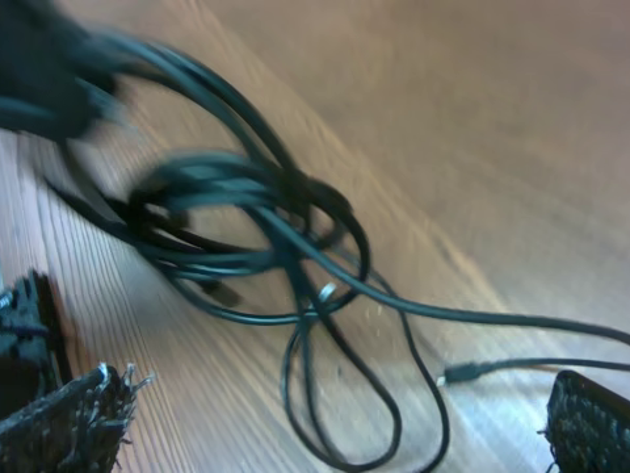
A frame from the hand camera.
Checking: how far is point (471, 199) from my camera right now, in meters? 0.369m.
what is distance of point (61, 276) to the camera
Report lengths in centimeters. 52.4cm.
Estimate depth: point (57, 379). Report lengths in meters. 0.420m.
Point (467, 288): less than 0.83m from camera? Yes.
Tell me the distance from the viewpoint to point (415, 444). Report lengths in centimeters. 30.2cm.
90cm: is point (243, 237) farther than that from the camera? No.
